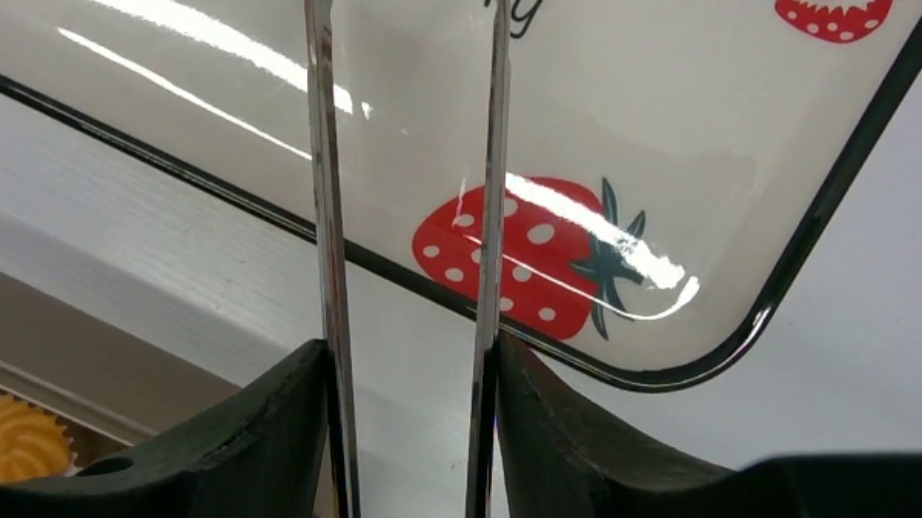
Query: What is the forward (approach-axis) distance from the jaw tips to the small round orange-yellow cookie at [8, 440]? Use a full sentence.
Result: Along where the gripper points, the separation between its tips and the small round orange-yellow cookie at [8, 440] is 1.5 centimetres.
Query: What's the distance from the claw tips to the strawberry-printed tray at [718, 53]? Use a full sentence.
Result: Right now, the strawberry-printed tray at [718, 53] is 15.7 centimetres from the gripper tips.
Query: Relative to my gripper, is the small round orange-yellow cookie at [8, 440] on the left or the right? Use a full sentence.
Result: In the photo, the small round orange-yellow cookie at [8, 440] is found to the left of the gripper.
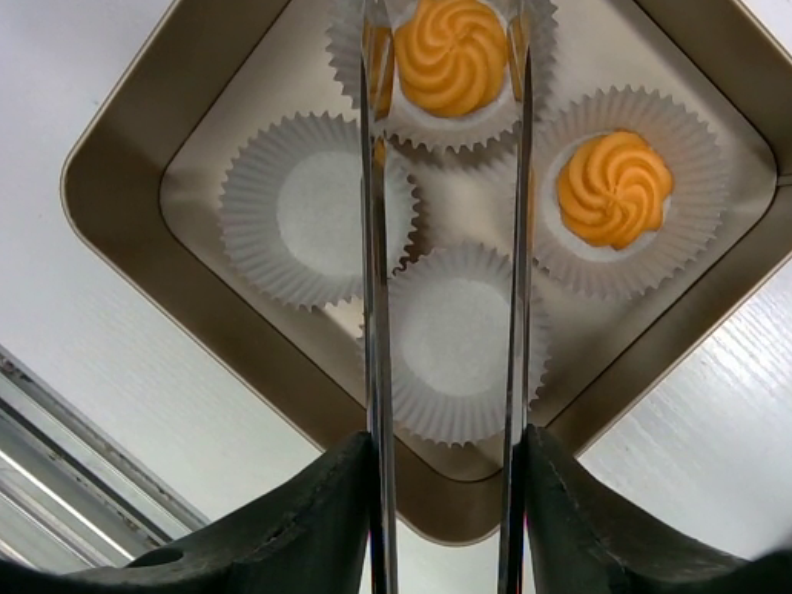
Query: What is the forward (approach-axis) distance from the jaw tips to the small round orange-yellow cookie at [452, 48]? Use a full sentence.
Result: Along where the gripper points, the separation between its tips and the small round orange-yellow cookie at [452, 48] is 13.9 centimetres.
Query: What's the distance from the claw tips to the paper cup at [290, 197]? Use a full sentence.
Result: Right now, the paper cup at [290, 197] is 13.2 centimetres from the gripper tips.
